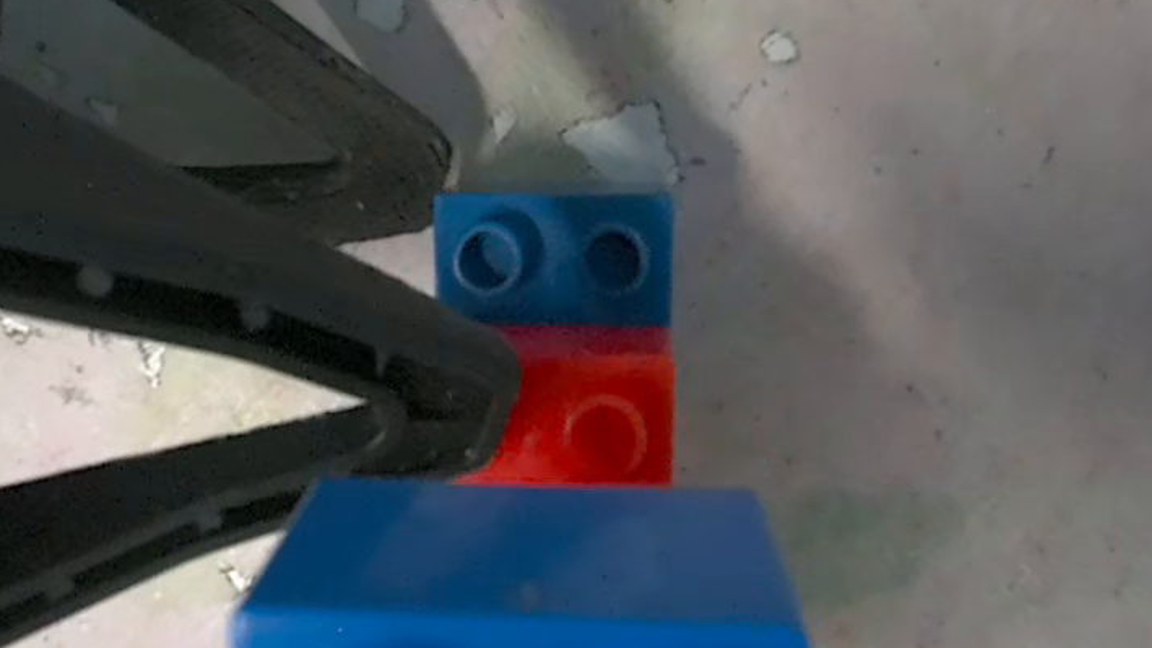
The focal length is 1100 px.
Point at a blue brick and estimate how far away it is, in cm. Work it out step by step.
Location: (540, 260)
Edges: (436, 260), (671, 260)
Size in the image = 671 − 436 = 235 px
Physical size ≈ 3.0 cm
Depth = focal length × physical size / size in the image = 1100 × 3.0 / 235 = 14.0 cm
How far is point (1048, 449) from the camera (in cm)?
16.2
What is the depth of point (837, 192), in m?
0.160
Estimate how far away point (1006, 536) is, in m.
0.165
